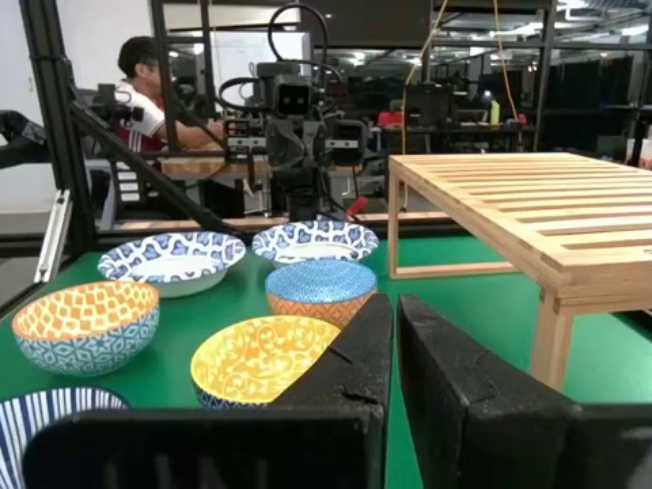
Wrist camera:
<question>camera to the point at x=633, y=295 distance pls
Answer in cm. Round it.</question>
<answer>Around 20 cm</answer>
<question>Estimate the distance that separates the point at x=633, y=295 and the point at x=4, y=190. Answer in cm. Round it.</question>
<answer>Around 432 cm</answer>
<question>the depth at the point at x=484, y=246? Answer in cm. Round it.</question>
<answer>Around 72 cm</answer>
<question>Can you estimate how far the point at x=630, y=57 is from the point at x=3, y=462? Answer in cm. Round it.</question>
<answer>Around 479 cm</answer>
<question>For the point at x=4, y=190 and the point at x=3, y=462, whose distance to the camera is larger?</question>
<answer>The point at x=4, y=190</answer>
<question>What is the distance between the camera and the point at x=432, y=91? Answer in cm. Round it.</question>
<answer>Around 339 cm</answer>
